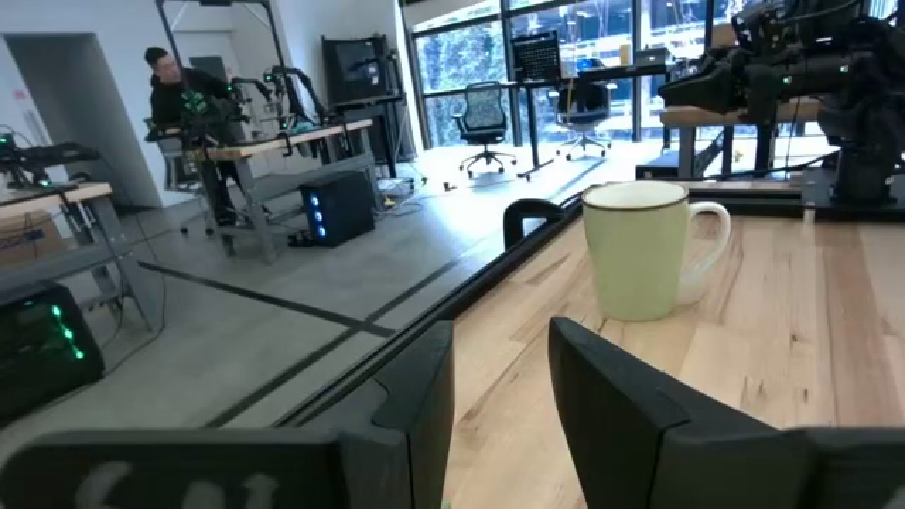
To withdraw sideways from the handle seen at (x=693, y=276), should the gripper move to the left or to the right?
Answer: left
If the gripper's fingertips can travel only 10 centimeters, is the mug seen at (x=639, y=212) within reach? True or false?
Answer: false
